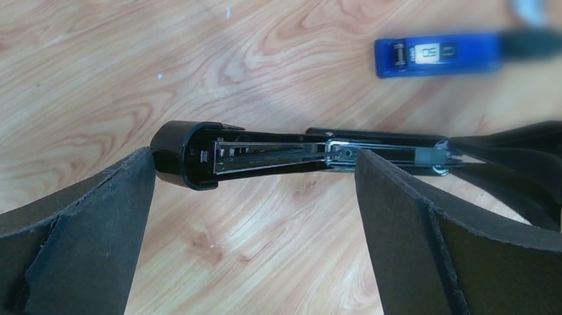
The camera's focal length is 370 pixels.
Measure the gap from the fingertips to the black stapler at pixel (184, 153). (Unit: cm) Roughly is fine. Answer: Approximately 3 centimetres
